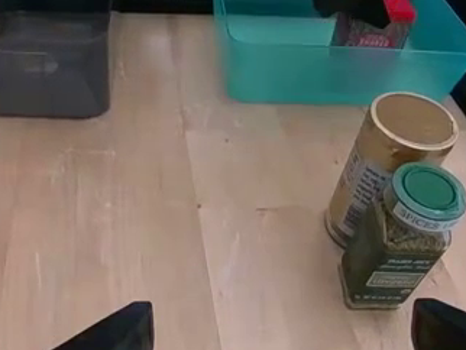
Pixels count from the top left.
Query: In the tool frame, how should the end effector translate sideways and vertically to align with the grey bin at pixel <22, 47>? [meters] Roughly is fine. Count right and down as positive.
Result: [-0.18, -0.07]
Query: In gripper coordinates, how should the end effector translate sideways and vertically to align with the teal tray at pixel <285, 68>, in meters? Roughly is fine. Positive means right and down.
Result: [+0.04, -0.05]
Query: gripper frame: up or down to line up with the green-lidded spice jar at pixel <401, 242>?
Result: down
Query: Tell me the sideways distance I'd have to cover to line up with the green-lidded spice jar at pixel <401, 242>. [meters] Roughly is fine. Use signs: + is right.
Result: +0.09
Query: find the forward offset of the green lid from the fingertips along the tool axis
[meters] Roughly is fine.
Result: 0.15
